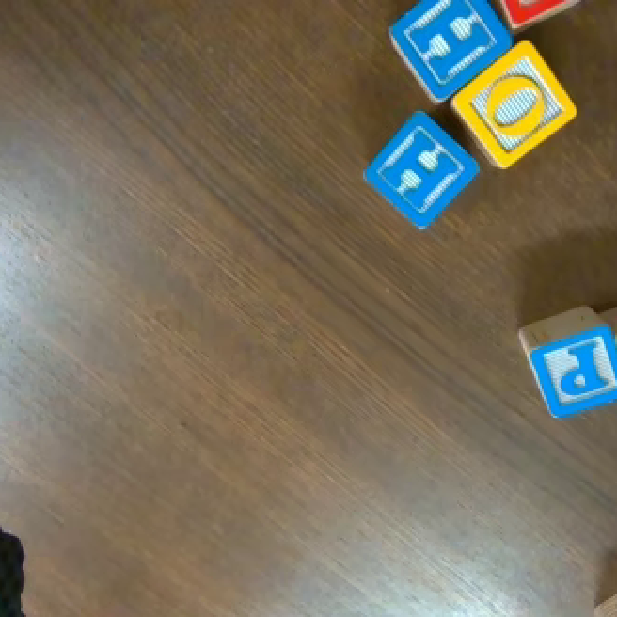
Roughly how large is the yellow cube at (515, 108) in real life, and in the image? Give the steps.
Actual size ≈ 3.0 cm
Edges: (487, 70), (541, 142)
Apparent size = √((541 − 487)² + (142 − 70)²) = 90 px
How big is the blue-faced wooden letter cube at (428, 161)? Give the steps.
Actual size ≈ 3.0 cm
Edges: (390, 203), (450, 138)
Apparent size = √((450 − 390)² + (203 − 138)²) = 88 px
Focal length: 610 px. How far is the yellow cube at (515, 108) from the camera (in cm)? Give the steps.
Depth = focal length × actual size ÷ apparent size = 610 × 3.0 ÷ 90 = 20.3 cm
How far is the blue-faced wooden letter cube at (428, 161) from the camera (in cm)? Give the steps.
Depth = focal length × actual size ÷ apparent size = 610 × 3.0 ÷ 88 = 20.8 cm
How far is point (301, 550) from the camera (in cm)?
30.8
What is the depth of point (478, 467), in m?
0.278
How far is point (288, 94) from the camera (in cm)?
24.4
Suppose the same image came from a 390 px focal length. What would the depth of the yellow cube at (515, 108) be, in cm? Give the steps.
Depth = focal length × actual size ÷ apparent size = 390 × 3.0 ÷ 90 = 13.0 cm
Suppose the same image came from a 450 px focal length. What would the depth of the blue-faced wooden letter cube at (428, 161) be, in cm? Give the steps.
Depth = focal length × actual size ÷ apparent size = 450 × 3.0 ÷ 88 = 15.3 cm
